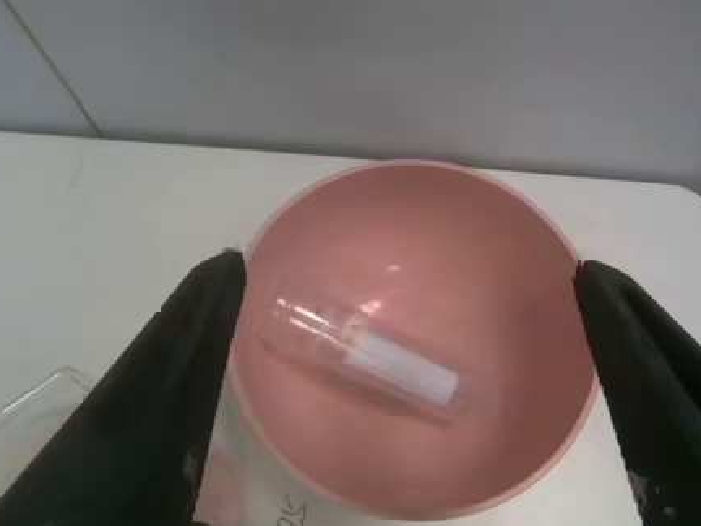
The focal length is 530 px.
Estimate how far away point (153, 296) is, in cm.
28.9
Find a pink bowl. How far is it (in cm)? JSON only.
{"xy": [427, 244], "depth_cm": 26.3}
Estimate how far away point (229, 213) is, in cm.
30.8
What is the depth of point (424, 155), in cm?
31.9
